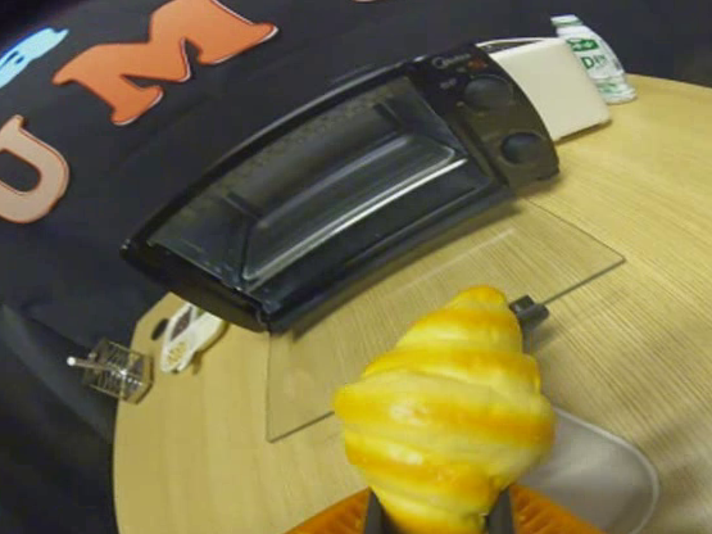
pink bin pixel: pink bin not visible
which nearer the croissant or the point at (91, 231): the croissant
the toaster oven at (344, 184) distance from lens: 42.6 centimeters
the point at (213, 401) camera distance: 43.9 centimeters
